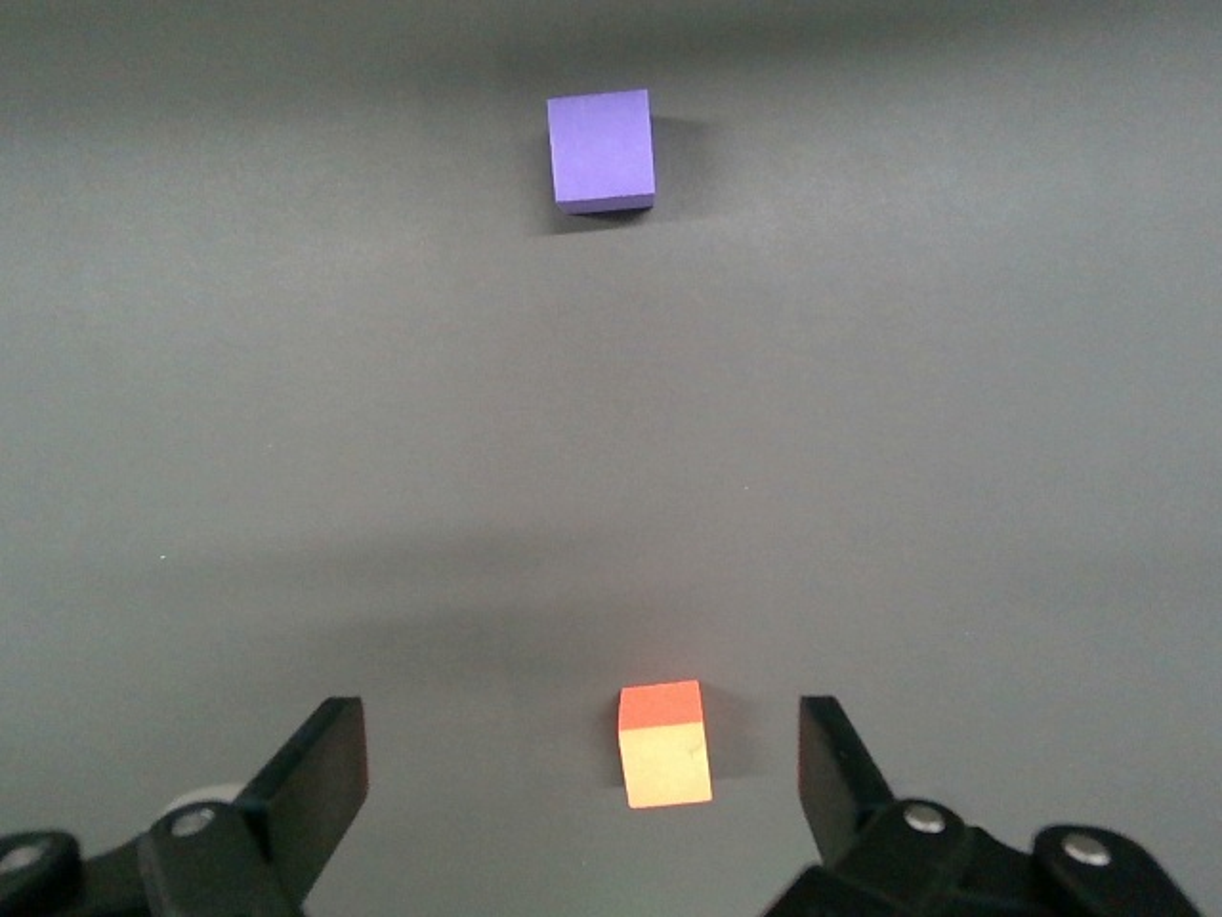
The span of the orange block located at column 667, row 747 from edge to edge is 6.3 cm.
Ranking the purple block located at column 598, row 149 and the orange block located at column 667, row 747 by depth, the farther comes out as the orange block.
